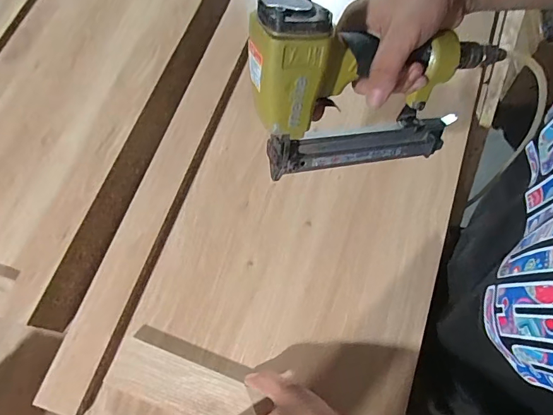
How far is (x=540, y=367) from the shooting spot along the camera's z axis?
0.894 feet

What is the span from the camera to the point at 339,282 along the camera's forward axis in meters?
0.518

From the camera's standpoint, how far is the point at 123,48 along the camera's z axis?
90.3 cm

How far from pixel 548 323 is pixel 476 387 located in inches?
10.23

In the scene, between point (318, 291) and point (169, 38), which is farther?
point (169, 38)

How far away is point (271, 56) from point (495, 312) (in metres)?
0.260

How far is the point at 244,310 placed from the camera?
0.520m

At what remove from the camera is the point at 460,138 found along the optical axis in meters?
0.560

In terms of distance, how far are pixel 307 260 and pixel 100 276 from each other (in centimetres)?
25.6

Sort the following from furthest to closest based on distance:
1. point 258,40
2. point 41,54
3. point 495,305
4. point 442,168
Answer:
point 41,54
point 442,168
point 258,40
point 495,305

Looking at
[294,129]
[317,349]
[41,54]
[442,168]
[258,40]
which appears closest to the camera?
[258,40]

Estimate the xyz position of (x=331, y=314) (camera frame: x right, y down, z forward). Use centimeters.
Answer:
(6.6, 12.9, 50.1)

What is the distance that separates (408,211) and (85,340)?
1.389 ft

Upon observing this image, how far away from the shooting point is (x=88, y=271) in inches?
29.42

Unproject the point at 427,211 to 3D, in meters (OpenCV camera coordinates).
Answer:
(0.194, 0.005, 0.532)

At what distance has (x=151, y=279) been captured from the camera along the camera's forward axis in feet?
1.795

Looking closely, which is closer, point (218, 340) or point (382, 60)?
point (382, 60)

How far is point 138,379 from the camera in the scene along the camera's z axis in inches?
19.17

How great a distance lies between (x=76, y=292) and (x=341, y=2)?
2.278 feet

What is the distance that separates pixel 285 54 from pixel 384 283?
0.301 m

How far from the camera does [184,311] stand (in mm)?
530

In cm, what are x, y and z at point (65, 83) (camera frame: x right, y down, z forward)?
(-40.2, -23.5, 87.8)
